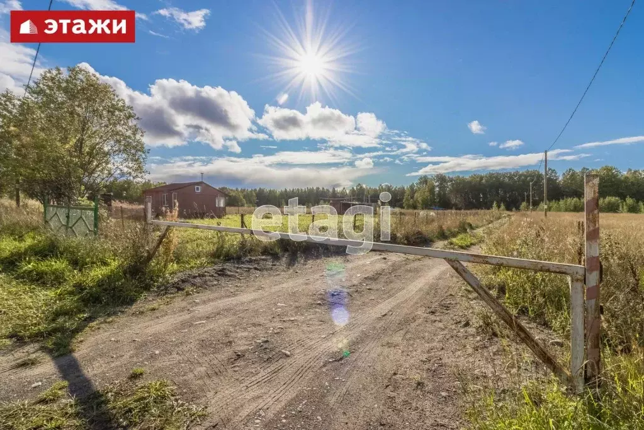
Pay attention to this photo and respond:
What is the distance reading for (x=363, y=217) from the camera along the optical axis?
16125 mm

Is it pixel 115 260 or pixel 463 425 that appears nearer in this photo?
pixel 463 425

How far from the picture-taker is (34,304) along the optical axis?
16.6ft

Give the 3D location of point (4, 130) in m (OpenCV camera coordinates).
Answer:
(-23.09, -6.15, 21.23)

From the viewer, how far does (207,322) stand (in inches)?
177

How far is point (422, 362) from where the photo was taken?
344cm

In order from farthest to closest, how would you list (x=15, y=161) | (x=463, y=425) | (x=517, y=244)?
(x=15, y=161), (x=517, y=244), (x=463, y=425)

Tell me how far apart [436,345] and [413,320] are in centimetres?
86

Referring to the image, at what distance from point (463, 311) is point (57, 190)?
2806 cm

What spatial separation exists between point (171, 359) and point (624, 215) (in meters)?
34.8

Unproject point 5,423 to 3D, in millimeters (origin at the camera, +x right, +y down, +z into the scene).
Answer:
(-2686, 1765, 2480)

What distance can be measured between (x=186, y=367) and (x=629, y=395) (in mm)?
3899

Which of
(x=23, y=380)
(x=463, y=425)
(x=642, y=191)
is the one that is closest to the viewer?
(x=463, y=425)

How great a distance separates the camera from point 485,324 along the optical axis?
415 centimetres

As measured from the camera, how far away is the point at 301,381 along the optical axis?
3066 millimetres

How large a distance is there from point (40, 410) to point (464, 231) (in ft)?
61.0

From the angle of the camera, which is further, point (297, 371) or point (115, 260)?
point (115, 260)

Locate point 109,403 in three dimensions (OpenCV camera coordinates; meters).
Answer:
(-1.95, 1.73, 2.69)

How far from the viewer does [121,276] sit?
6055mm

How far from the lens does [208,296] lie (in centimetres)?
574

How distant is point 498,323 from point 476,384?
4.87ft

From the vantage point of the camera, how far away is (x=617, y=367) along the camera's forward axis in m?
2.57

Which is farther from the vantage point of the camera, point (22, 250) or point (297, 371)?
point (22, 250)
